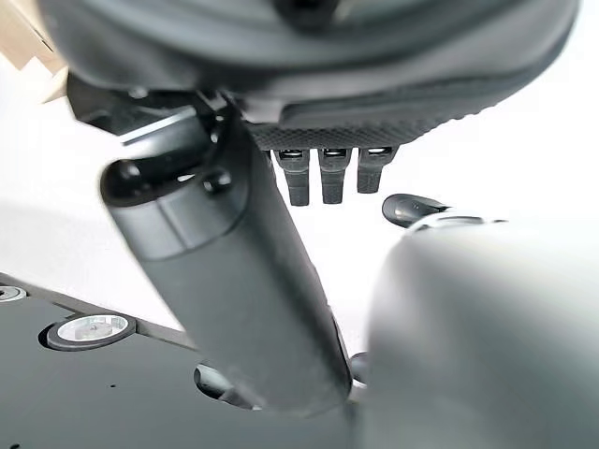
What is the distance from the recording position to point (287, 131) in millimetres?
83

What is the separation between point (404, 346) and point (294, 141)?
0.137 metres

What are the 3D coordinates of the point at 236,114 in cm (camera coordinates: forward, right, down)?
(6.5, -1.4, -2.6)

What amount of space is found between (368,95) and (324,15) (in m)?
0.020

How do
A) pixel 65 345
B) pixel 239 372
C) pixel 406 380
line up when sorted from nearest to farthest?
pixel 239 372, pixel 406 380, pixel 65 345

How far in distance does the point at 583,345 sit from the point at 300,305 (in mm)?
156

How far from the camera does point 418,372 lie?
121mm

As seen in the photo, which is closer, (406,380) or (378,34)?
(378,34)

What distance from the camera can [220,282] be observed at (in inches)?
2.42

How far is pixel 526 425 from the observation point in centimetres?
8.5

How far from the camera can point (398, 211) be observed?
508 mm

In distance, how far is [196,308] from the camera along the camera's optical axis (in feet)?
0.207

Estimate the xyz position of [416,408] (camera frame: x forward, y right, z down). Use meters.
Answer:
(0.070, 0.029, 0.044)

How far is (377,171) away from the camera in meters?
0.141

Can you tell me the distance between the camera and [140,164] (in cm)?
6.0

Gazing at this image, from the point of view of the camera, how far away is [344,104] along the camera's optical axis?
67mm

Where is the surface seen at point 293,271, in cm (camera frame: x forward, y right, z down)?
(7.2, -0.1, 1.1)

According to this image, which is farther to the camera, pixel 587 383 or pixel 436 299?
pixel 436 299

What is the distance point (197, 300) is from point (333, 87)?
0.055m

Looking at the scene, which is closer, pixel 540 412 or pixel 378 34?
pixel 378 34

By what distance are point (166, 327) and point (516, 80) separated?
2.499 feet

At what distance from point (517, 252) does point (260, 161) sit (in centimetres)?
23.4

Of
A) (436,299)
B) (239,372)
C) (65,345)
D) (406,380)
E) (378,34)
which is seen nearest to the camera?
(378,34)
